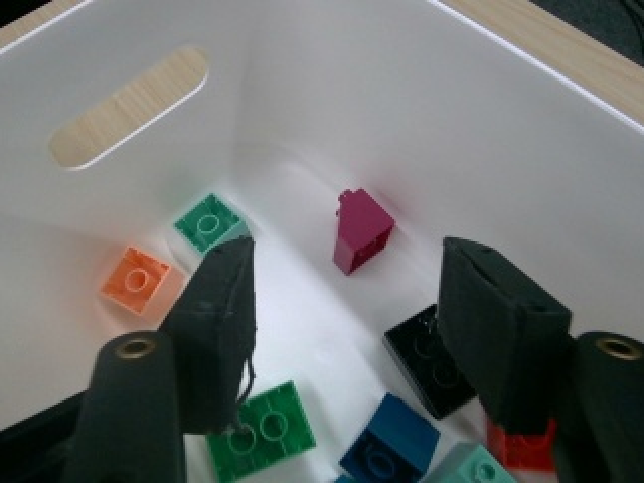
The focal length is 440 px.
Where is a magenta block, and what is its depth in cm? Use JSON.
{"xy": [363, 232], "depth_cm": 23.7}
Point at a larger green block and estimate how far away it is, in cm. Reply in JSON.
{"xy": [266, 427], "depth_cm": 20.7}
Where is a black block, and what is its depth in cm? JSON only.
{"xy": [427, 357], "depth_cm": 21.8}
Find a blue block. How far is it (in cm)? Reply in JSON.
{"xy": [393, 441], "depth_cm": 19.6}
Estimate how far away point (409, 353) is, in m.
0.219
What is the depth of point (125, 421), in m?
0.053
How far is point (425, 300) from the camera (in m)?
0.251
